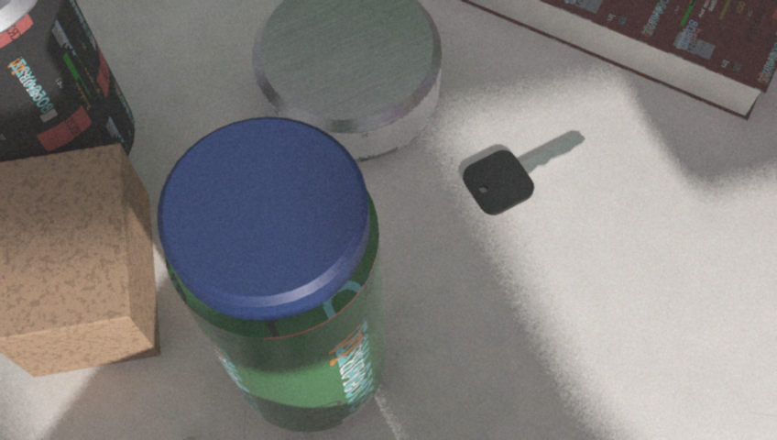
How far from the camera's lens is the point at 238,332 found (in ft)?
0.819

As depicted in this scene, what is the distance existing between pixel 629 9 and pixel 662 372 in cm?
16.8

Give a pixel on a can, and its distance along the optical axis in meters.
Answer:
(351,70), 0.397 meters

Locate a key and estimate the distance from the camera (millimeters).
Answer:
[509,176], 409 millimeters

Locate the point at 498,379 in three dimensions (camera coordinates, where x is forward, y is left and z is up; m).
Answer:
(0.373, -0.045, -0.066)

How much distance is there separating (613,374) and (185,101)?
232 mm

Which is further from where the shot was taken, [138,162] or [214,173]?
[138,162]

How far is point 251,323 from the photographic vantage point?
24.8 cm

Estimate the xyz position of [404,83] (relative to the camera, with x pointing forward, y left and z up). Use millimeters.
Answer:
(393, -7, 59)

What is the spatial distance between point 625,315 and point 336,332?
16.6cm

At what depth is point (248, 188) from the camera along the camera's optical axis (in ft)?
0.809

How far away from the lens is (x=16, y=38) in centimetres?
31.2

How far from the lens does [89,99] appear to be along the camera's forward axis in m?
0.365

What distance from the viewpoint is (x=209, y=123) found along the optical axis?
0.427m

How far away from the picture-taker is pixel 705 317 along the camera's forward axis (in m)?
0.383

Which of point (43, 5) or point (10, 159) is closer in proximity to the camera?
point (43, 5)

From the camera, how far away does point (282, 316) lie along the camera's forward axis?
24.3cm

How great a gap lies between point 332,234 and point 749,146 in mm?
257

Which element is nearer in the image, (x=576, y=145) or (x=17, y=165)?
(x=17, y=165)
